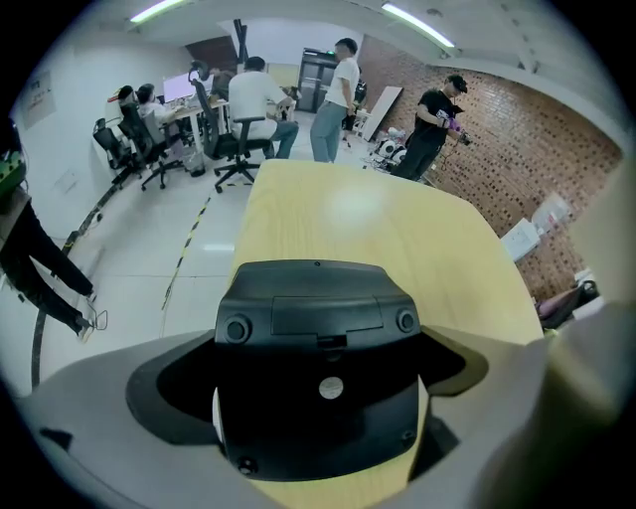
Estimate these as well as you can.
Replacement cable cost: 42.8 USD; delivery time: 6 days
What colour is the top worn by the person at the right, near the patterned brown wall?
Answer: That person is wearing a black top.
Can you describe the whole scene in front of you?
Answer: I'm looking across a pale wooden table, with a black device and grey parts close to me, into an office or lab with a glossy light floor. Several people are around the room, some sitting at desks with a monitor and black office chairs and others standing. There is a white wall on the left and a brown patterned wall on the right.
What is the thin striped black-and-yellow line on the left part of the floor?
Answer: It looks like a strip of hazard marking tape.
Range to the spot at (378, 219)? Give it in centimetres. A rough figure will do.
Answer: Its depth is about 21 cm.
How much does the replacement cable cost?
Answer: 42.8 USD
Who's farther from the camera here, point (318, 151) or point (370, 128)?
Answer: I'd go with point (370, 128).
